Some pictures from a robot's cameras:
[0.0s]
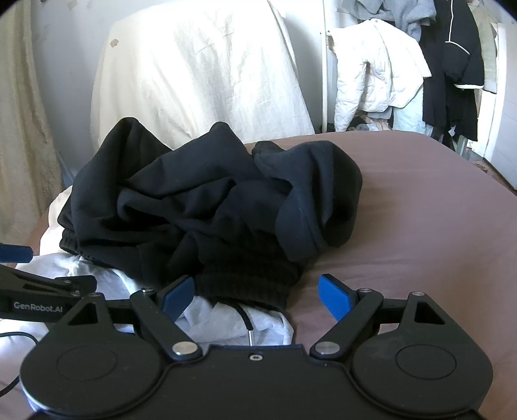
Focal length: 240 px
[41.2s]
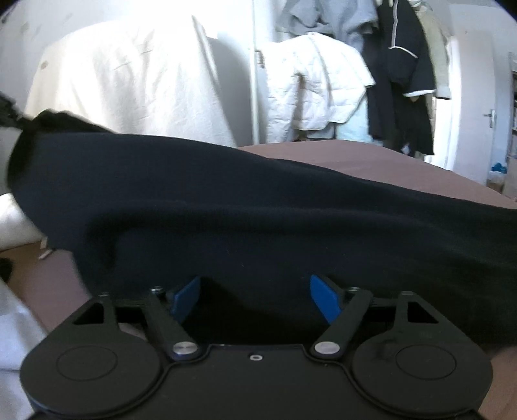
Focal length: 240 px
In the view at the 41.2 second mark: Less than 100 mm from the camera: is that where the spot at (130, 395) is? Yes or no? Yes
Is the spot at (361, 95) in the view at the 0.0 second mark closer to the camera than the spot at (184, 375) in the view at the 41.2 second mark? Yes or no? No
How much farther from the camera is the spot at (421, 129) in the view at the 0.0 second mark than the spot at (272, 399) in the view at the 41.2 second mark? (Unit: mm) 1067
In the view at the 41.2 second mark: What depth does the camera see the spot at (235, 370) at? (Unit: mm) 51
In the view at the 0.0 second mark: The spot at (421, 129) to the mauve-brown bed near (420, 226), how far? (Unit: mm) 1249
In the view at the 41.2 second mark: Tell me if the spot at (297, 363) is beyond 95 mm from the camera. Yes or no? No
